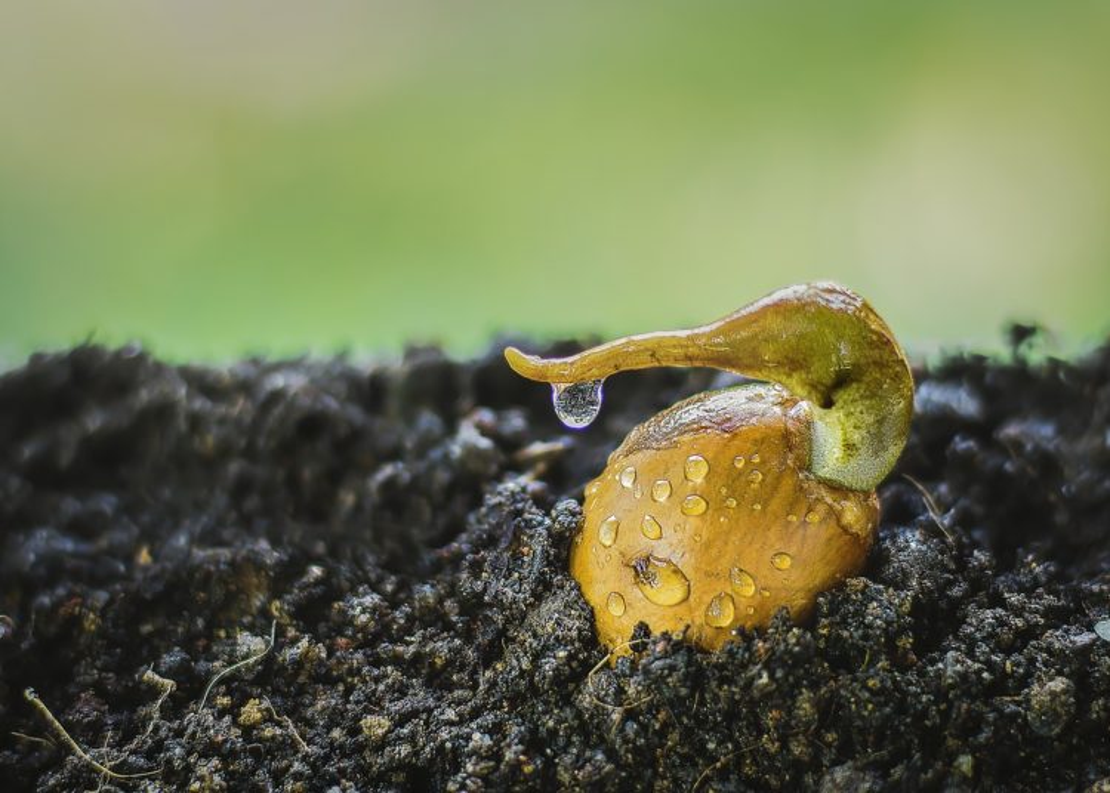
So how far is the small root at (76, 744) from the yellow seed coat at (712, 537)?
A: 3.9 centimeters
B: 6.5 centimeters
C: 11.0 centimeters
A: 3.9 centimeters
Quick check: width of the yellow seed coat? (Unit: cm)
1.7 centimeters
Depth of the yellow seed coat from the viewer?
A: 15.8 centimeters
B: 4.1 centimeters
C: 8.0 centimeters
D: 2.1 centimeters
C: 8.0 centimeters
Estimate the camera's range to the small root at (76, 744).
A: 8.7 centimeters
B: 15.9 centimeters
A: 8.7 centimeters
